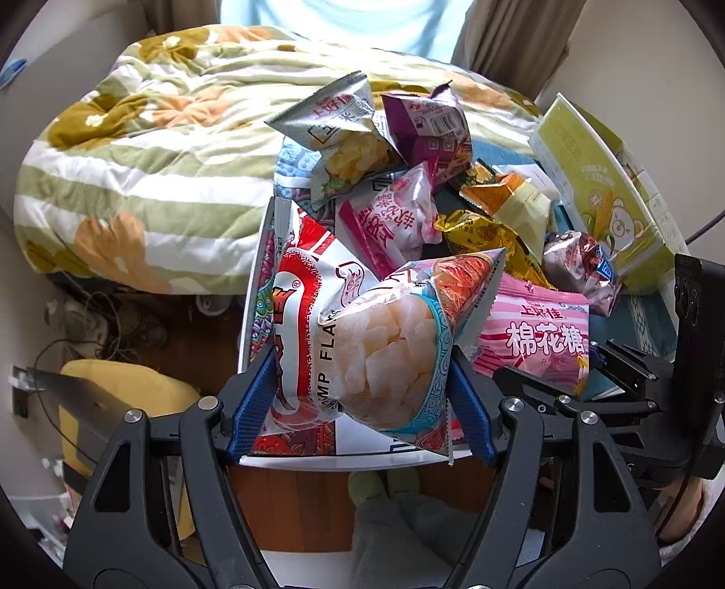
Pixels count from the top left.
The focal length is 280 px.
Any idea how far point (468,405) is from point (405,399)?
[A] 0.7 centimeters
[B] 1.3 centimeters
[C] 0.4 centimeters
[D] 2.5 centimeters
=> D
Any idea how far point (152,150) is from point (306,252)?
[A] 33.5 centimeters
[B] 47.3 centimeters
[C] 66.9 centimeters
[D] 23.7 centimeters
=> C
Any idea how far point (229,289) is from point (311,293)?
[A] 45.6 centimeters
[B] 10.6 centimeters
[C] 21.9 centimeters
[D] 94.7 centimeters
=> A
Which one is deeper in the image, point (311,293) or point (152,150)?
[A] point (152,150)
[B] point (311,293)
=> A
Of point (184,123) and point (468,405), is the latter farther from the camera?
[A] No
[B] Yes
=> A
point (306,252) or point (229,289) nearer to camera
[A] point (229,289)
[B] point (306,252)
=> B
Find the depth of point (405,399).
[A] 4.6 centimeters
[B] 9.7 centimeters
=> B
